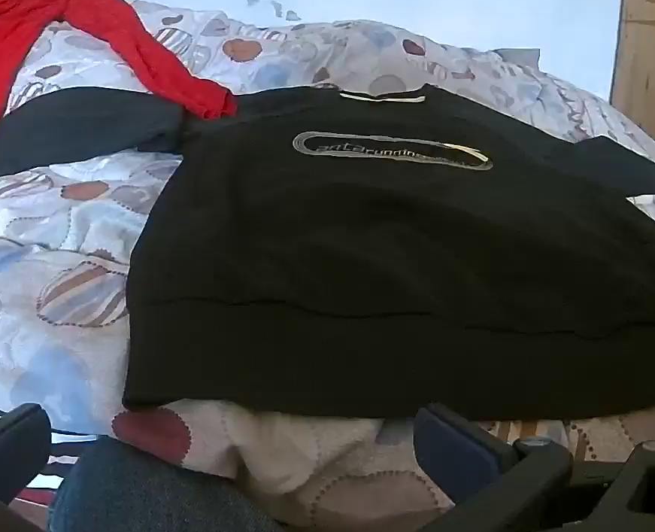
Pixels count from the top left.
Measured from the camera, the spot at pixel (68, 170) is 0.534 meters away.
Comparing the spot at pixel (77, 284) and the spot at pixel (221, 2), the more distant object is the spot at pixel (221, 2).
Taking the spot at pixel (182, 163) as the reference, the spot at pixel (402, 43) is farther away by 0.412 meters.
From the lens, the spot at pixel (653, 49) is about 1.411 meters away.
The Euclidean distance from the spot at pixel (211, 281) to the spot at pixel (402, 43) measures 0.729 meters.
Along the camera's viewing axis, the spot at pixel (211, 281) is 0.350 meters out.
